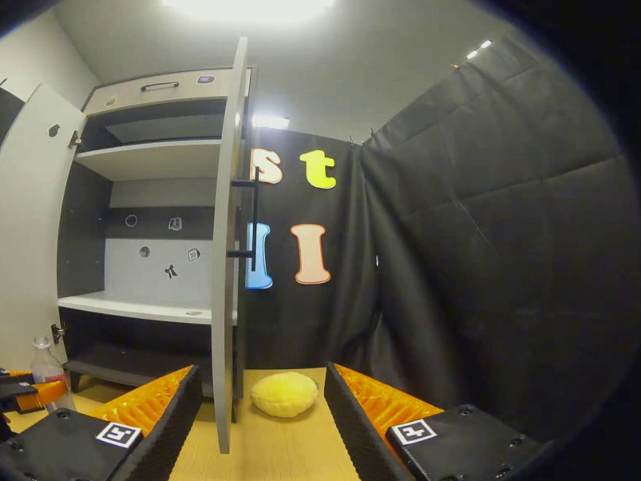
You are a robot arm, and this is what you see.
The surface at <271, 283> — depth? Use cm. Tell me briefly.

I'd estimate 104.0 centimeters.

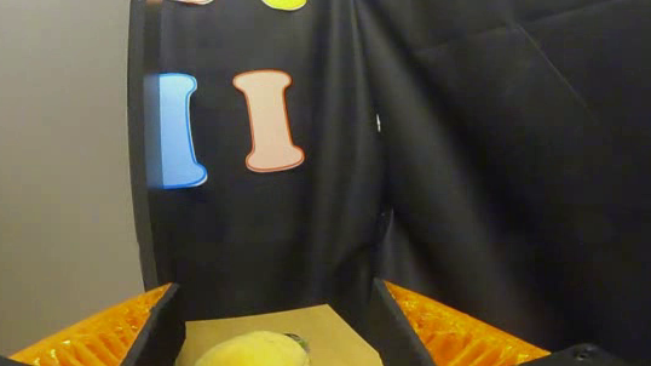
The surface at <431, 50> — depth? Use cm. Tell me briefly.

I'd estimate 91.5 centimeters.

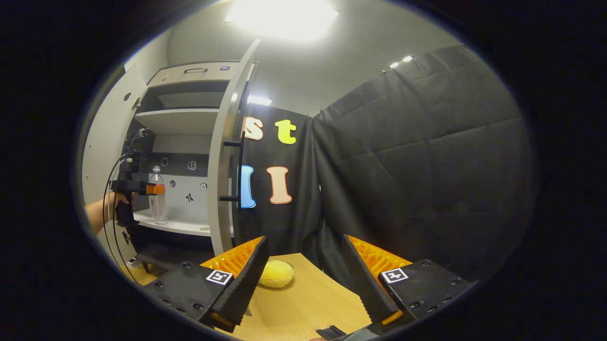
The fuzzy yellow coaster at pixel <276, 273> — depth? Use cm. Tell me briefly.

I'd estimate 51.7 centimeters.

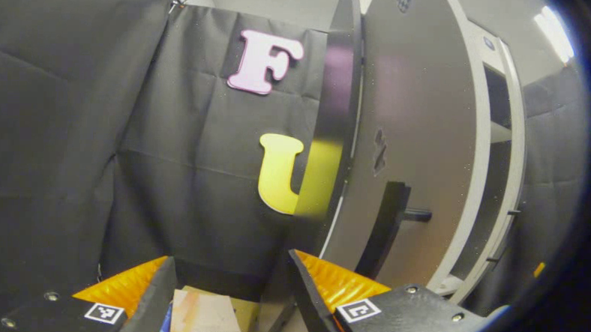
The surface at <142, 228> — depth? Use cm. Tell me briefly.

I'd estimate 73.7 centimeters.

